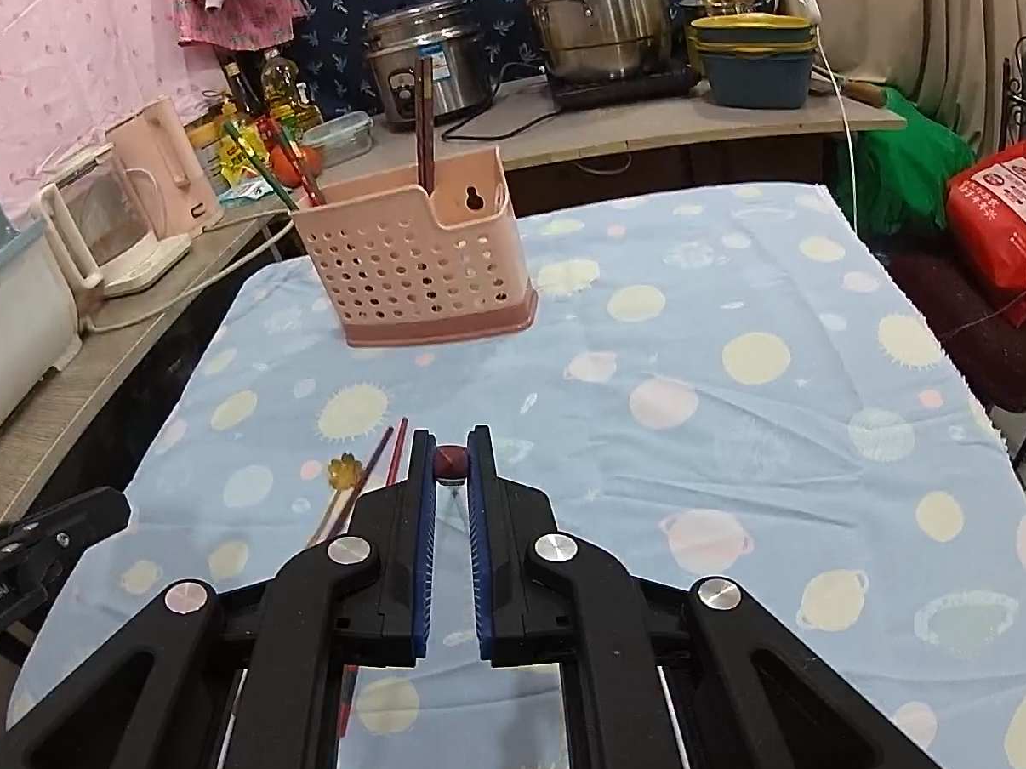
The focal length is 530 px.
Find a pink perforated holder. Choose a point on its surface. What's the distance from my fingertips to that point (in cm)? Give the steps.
Where the fingertips would meet: at (458, 463), depth ≈ 12.9 cm
Pink perforated holder: at (409, 265), depth ≈ 44.1 cm
Forward = object depth - fingertip depth = 44.1 - 12.9 = 31.2 cm
Right of the fingertips ≈ -3.8 cm
Down from the fingertips ≈ -8.0 cm
Total distance = sqrt(forward^2 + right^2 + down^2) = sqrt(31.2^2 + (-3.8)^2 + (-8.0)^2) = 32.4 cm
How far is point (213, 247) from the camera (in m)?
0.748
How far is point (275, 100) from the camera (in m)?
1.111
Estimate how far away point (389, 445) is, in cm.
38.4
